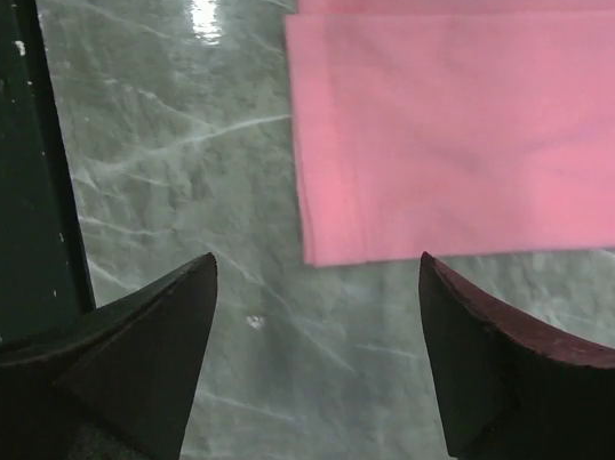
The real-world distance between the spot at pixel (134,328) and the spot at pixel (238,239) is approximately 11.0cm.
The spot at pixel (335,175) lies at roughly 19.2cm from the camera.
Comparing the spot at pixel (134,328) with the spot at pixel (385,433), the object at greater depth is the spot at pixel (385,433).
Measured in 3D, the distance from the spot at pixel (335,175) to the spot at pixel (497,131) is 7.2cm.
